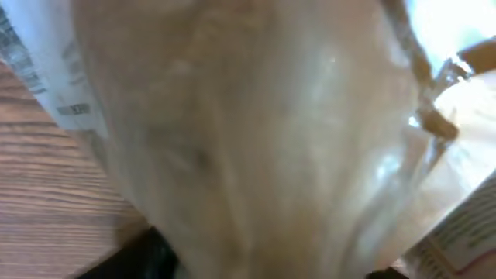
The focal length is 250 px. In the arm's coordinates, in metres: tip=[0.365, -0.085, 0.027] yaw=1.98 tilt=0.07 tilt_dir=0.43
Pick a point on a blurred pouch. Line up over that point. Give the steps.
Blurred pouch: at (248, 139)
Where the gripper would land: (247, 186)
Error right in the picture ≈ 0.000 m
Error up in the picture ≈ 0.020 m
Picture right, in the arm's axes = (cos(yaw), sin(yaw)) = (cos(1.98), sin(1.98)) = (-0.398, 0.917)
Picture up, in the arm's axes = (-sin(yaw), cos(yaw)) = (-0.917, -0.398)
Move = error right × picture right + error up × picture up = 0.000 × (-0.398, 0.917) + 0.020 × (-0.917, -0.398) = (-0.018, -0.008) m
Goal = tip + move = (0.365, -0.085) + (-0.018, -0.008) = (0.347, -0.093) m
Distance to move = √((-0.018)² + (-0.008)²) = 0.01970 m
Lined up already (within 0.02 m)? 0.01970 < 0.02, so yes
